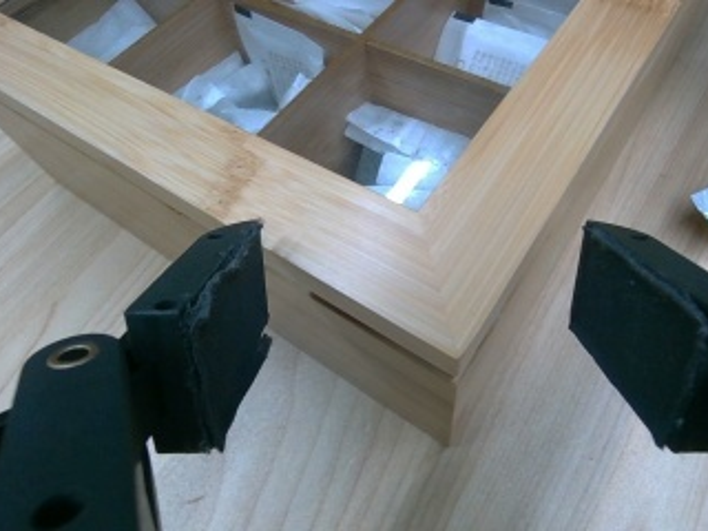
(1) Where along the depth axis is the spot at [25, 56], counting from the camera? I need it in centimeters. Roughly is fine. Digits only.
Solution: 17
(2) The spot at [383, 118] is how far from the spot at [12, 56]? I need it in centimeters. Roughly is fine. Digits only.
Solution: 13
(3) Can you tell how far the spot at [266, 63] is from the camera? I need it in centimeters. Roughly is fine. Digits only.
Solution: 19
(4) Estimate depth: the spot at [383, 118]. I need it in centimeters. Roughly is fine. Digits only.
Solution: 16
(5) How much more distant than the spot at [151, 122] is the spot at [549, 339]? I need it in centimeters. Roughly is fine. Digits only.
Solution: 3
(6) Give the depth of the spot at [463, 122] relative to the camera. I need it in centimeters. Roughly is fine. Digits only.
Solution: 15
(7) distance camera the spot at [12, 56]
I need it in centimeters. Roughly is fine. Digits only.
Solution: 17
